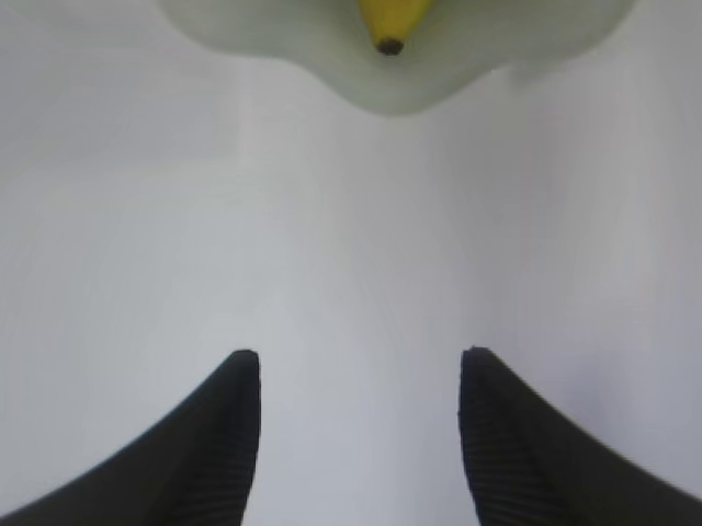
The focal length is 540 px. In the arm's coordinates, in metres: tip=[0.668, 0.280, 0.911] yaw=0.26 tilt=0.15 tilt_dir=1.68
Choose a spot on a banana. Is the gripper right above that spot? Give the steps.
Banana: at (391, 19)
Spot straight below the gripper: (352, 250)
Offset right in the image ≈ 0.013 m
Offset up in the image ≈ 0.097 m
Image right, in the arm's axes = (cos(yaw), sin(yaw)) = (cos(0.26), sin(0.26)) = (0.966, 0.257)
Image up, in the arm's axes = (-sin(yaw), cos(yaw)) = (-0.257, 0.966)
Move = offset right * image right + offset up * image up = 0.013 * (0.966, 0.257) + 0.097 * (-0.257, 0.966) = (-0.012, 0.097) m
Target = tip + move = (0.668, 0.280) + (-0.012, 0.097) = (0.656, 0.377) m
Length of the move = sqrt((-0.012)^2 + 0.097^2) = 0.098 m
Lined up (within 0.02 m)? 0.098 >= 0.02, so no
